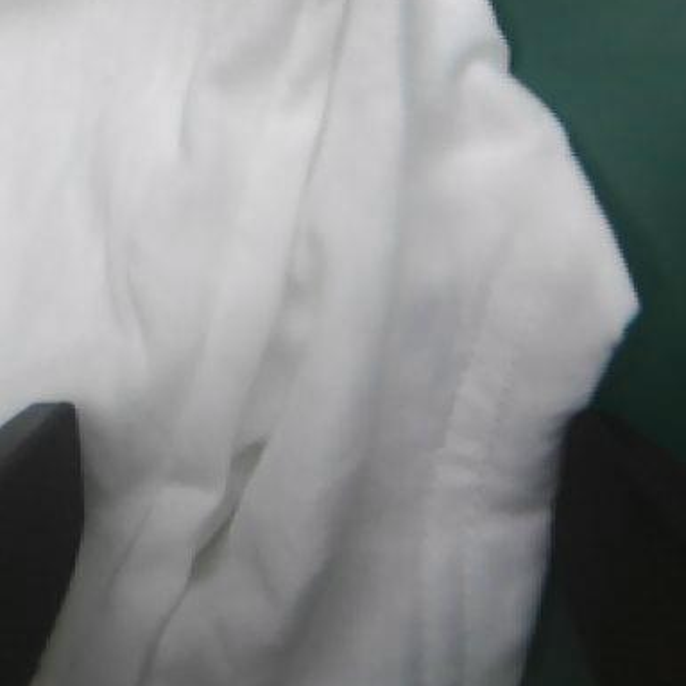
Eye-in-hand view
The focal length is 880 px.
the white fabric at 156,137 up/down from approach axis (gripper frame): up 38 mm
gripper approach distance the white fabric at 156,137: 35 mm
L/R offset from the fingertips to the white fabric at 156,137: left 26 mm
